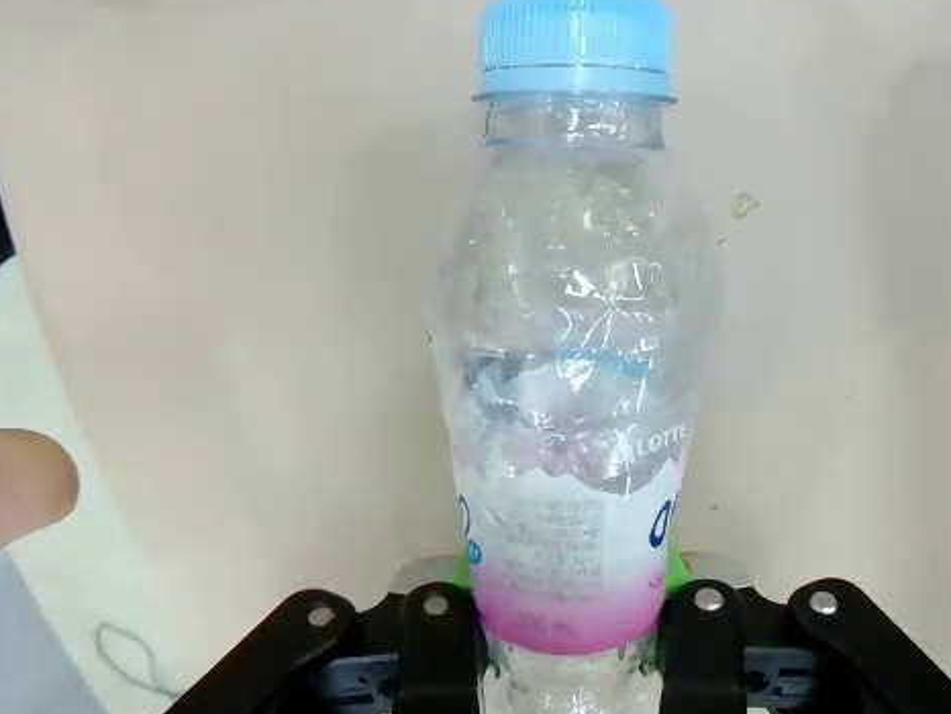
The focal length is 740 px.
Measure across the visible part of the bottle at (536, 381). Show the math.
Physical size ≈ 3.7 cm
Edges: (439, 369), (694, 403)
Size in the image = √((694 - 439)² + (403 - 369)²) = 257 px
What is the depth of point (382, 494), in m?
0.179
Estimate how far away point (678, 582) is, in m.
0.118
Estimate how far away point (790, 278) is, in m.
0.164
